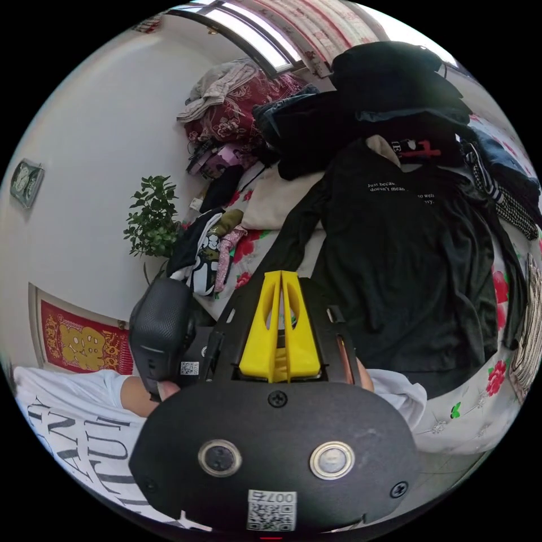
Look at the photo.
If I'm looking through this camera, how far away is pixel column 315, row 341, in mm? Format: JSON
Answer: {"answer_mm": 68}
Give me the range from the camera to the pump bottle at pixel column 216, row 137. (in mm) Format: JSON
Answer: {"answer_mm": null}
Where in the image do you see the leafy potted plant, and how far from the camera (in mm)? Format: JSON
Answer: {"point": [151, 215], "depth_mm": 688}
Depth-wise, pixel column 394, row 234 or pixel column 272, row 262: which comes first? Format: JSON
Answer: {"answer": "pixel column 394, row 234"}
